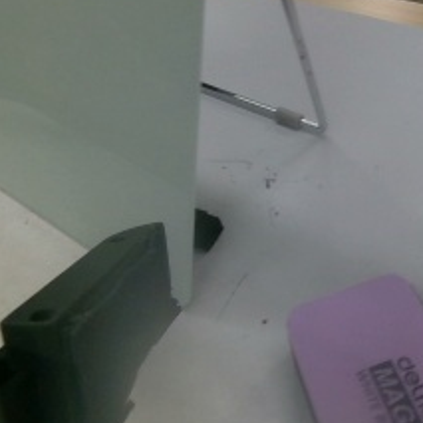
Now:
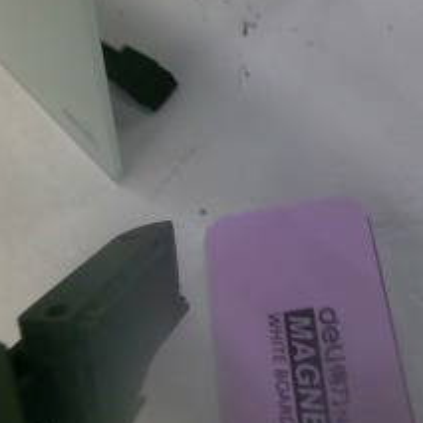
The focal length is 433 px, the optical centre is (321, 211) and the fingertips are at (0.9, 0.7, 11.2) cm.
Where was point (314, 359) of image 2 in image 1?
[404, 400]
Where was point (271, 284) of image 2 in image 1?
[351, 348]
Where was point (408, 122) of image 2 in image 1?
[411, 227]
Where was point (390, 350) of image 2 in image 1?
out of view
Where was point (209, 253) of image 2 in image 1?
[293, 333]
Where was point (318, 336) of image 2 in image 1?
[402, 381]
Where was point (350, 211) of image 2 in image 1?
[397, 284]
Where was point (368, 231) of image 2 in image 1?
[415, 296]
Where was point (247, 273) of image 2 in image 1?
[329, 343]
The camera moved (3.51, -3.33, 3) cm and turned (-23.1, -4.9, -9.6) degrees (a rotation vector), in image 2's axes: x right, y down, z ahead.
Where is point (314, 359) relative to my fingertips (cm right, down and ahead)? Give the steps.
In image 1: (404, 400)
Lens distortion: small
With the camera's turn undone = (404, 400) rotated by (23.1, 4.9, 9.6) degrees = (418, 230)
Parallax in y = 230 - 359 = -129 px
Pixels from centre = 230 - 211 = 19 px
Depth = (focal length · move down - pixels from centre · move ahead) / parallax = (433 · (-3.33) - 19 · 3) / (-129) = (-1441.89 - 57) / (-129) = -1498.89 / (-129) = 11.6 cm
Right of the camera = (x - centre x) · depth / focal length = (314 - 321) · 11.6 / 433 = -0.2 cm
Down from the camera = (y - centre y) · depth / focal length = (359 - 211) · 11.6 / 433 = 4.0 cm
Offset = (right, down, depth) - fingertips = (-0.2, 4.0, 11.6) - (0.9, 0.7, 11.2) = (-1.1, 3.3, 0.4) cm
Between the fingers? no
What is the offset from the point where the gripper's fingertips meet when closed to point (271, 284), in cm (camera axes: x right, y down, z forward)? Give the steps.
In image 1: (351, 348)
Lens distortion: small
With the camera's turn undone = (351, 348) rotated by (23.1, 4.9, 9.6) degrees = (379, 176)
Parallax in x = 379 - 271 = 108 px
Pixels from centre = 379 - 321 = 58 px
Depth = (focal length · move right - pixels from centre · move ahead) / parallax = (433 · 3.51 - 58 · 3) / 108 = (1519.83 - 174) / 108 = 1345.83 / 108 = 12.5 cm
Right of the camera = (x - centre x) · depth / focal length = (271 - 321) · 12.5 / 433 = -1.4 cm
Down from the camera = (y - centre y) · depth / focal length = (284 - 211) · 12.5 / 433 = 2.1 cm
Offset = (right, down, depth) - fingertips = (-1.4, 2.1, 12.5) - (0.9, 0.7, 11.2) = (-2.3, 1.4, 1.3) cm
Between the fingers? maybe
